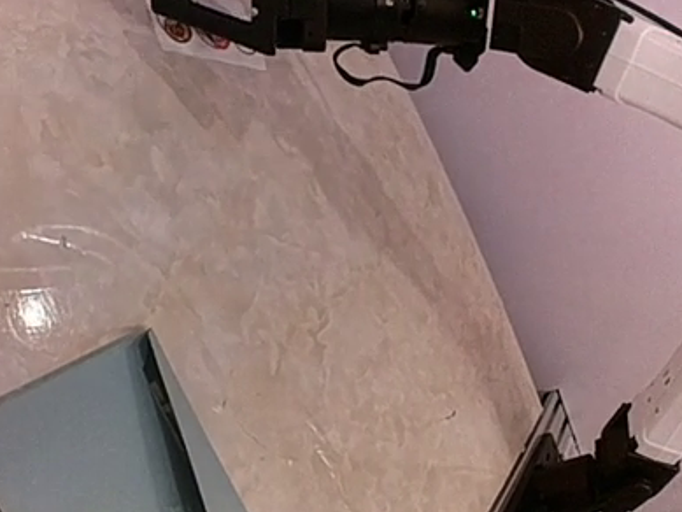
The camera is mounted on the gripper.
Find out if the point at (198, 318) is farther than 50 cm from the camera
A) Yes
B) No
B
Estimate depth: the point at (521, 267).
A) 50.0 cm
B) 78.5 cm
B
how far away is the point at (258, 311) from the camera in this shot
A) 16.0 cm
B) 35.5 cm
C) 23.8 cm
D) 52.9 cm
B
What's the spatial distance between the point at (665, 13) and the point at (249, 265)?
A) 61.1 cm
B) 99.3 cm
A
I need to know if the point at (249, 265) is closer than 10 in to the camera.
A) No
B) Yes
A
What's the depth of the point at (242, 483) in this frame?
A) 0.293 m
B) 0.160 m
A
